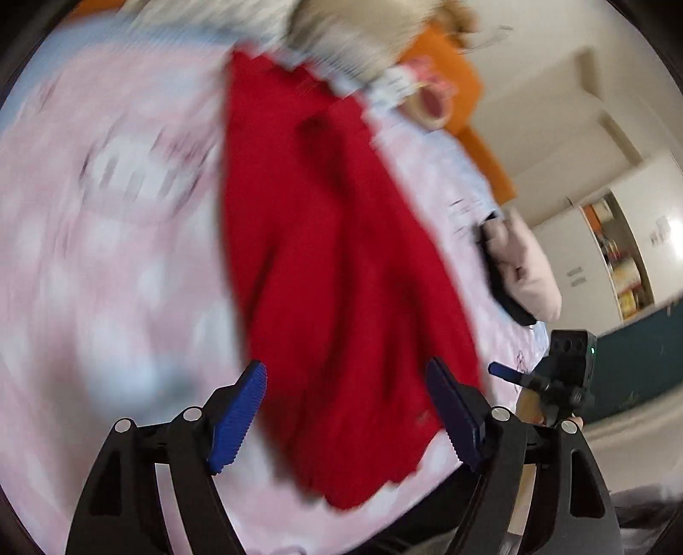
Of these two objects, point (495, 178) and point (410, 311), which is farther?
point (495, 178)

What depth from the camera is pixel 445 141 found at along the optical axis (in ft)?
3.200

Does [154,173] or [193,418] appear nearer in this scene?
[193,418]

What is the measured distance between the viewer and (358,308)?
0.670 feet

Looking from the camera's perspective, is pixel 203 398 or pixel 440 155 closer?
pixel 203 398

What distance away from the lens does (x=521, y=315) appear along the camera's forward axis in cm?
50.9

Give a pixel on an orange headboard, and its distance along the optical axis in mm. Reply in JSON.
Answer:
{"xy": [461, 98], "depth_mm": 872}

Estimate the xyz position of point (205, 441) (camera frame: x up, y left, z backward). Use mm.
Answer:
(-44, 41, -62)

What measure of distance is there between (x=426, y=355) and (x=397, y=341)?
35 millimetres

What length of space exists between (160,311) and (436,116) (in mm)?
1010

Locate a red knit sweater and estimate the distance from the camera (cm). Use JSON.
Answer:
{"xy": [333, 256], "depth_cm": 22.0}

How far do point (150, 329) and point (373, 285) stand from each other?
18.0 centimetres

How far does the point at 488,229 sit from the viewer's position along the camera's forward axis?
0.525 m

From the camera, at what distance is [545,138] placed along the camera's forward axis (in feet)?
5.161

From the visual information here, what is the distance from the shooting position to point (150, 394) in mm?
127

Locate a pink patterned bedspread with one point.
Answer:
(107, 256)

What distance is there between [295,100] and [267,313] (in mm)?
318

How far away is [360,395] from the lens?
0.176 metres

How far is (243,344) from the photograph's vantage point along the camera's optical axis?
179mm

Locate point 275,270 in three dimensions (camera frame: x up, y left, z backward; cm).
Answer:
(1.7, 4.8, -18.2)
